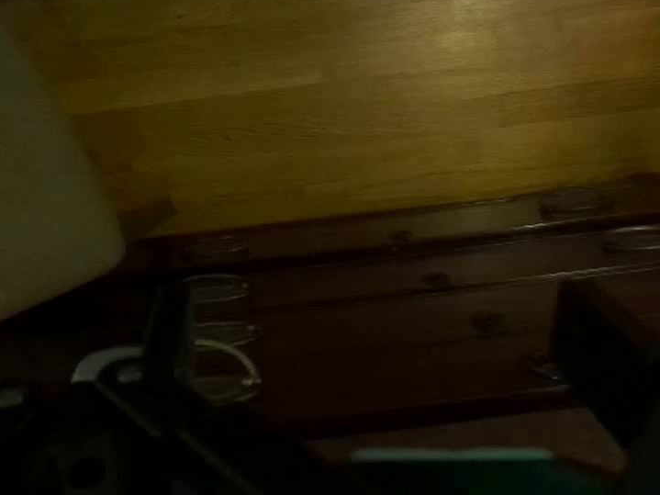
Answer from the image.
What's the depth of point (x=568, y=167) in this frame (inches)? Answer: about 49.0in
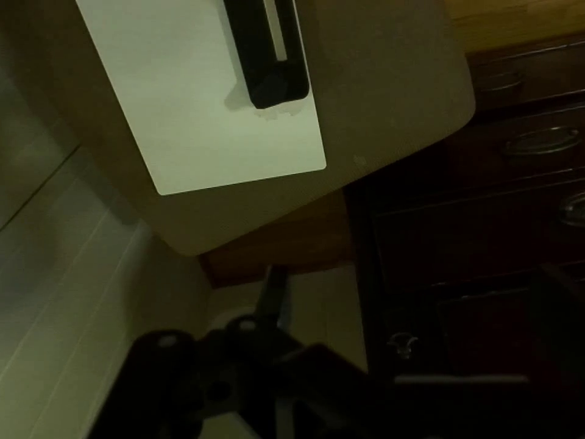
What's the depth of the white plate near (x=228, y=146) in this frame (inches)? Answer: about 19.6in
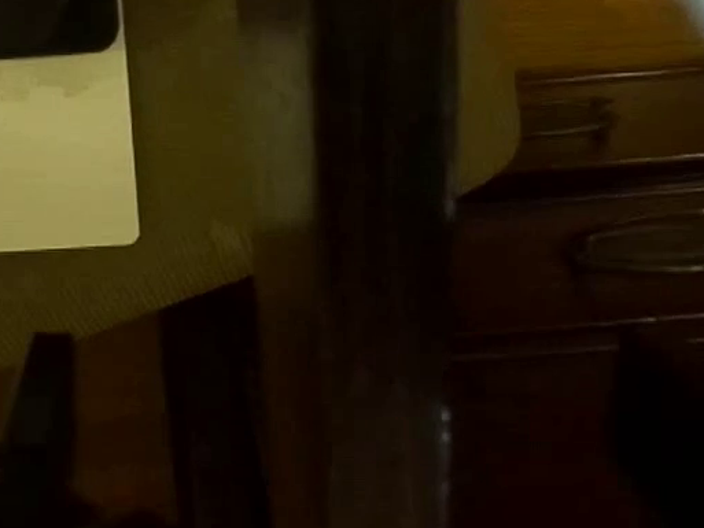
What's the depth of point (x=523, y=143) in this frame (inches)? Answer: about 26.6in
